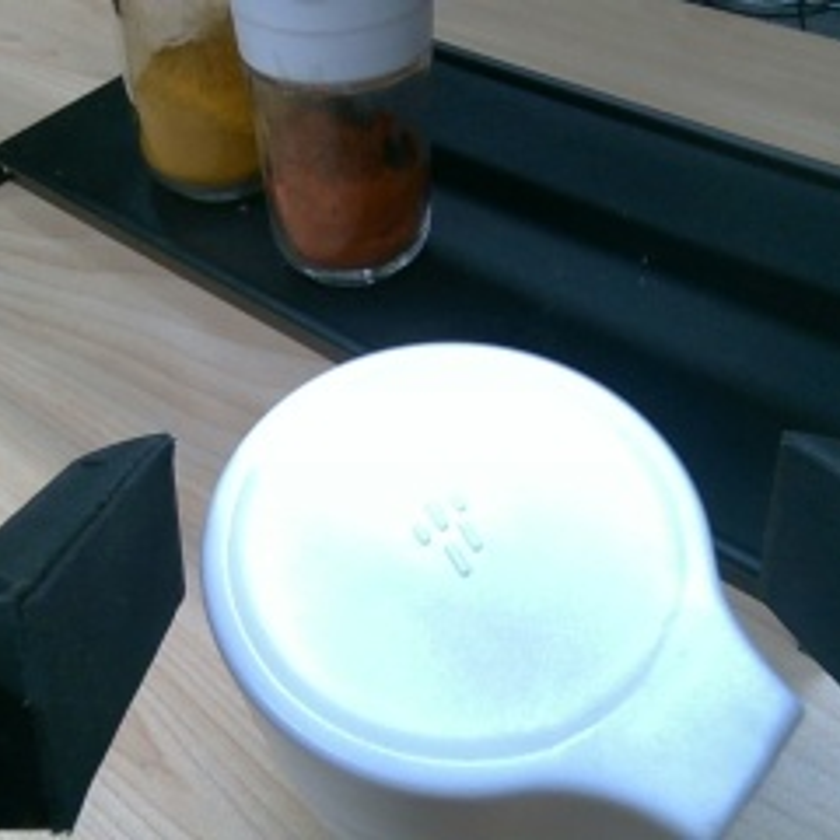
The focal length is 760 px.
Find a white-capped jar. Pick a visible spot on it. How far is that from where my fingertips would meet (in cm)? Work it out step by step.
Where the fingertips would meet: pixel (458, 464), depth ≈ 11.2 cm
White-capped jar: pixel (334, 54), depth ≈ 20.9 cm
Forward = object depth - fingertip depth = 20.9 - 11.2 = 9.7 cm
Right of the fingertips ≈ -2.6 cm
Down from the fingertips ≈ -10.7 cm
Distance = √(forward² + right² + down²) = √(9.7² + (-2.6)² + (-10.7)²) = 14.7 cm
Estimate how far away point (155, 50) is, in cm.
27.1
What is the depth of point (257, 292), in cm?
27.8
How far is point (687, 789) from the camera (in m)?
0.071
